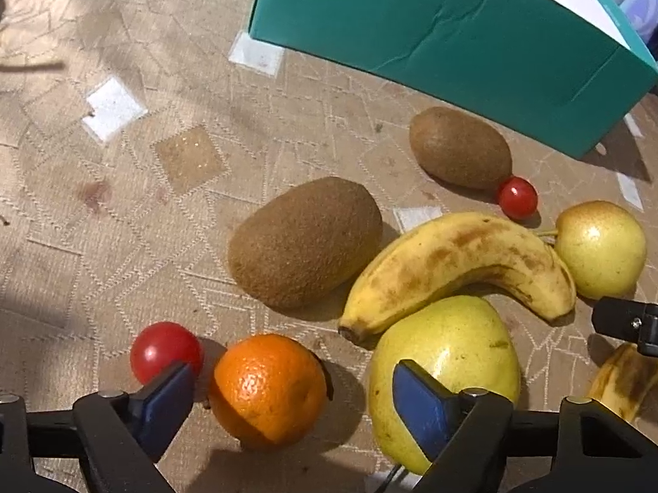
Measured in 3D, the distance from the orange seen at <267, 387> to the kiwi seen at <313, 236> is 6.6cm.
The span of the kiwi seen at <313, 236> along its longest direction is 7.0cm.
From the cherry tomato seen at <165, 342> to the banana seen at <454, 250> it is 13.3cm.
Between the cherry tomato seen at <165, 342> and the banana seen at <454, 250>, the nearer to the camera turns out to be the cherry tomato.
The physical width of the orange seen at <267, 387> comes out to 4.1cm.
